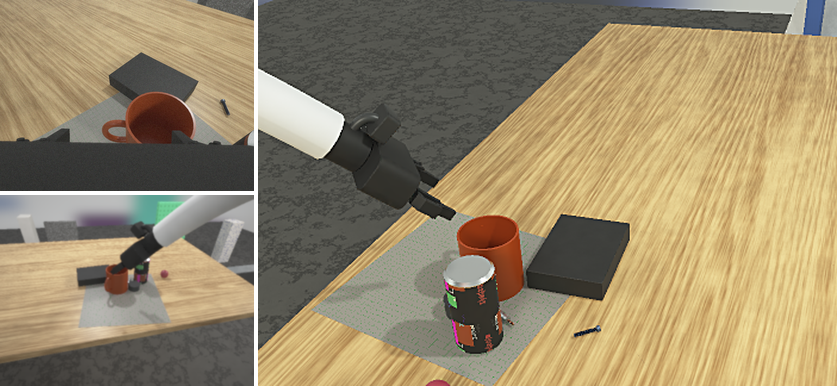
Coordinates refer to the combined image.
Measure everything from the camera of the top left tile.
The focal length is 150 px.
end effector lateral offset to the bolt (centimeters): right by 21.2
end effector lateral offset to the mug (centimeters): right by 5.6
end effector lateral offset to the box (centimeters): right by 5.9
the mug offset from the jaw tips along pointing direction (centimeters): 14.8
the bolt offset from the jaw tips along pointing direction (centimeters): 18.1
